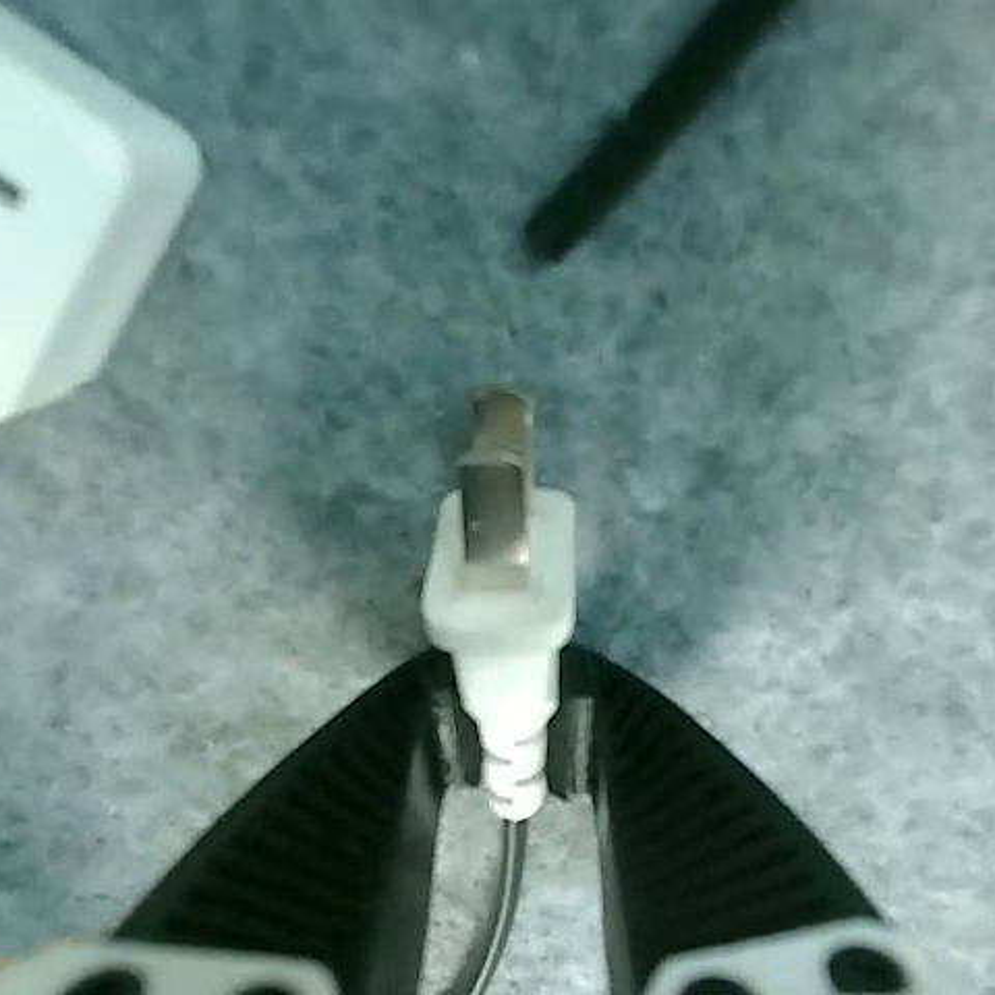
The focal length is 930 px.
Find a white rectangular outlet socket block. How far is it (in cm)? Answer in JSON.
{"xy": [50, 185], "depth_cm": 6.5}
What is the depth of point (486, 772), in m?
0.101
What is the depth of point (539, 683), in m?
0.089
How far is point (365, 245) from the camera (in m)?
0.076
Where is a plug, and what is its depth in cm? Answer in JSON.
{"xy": [502, 585], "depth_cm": 8.1}
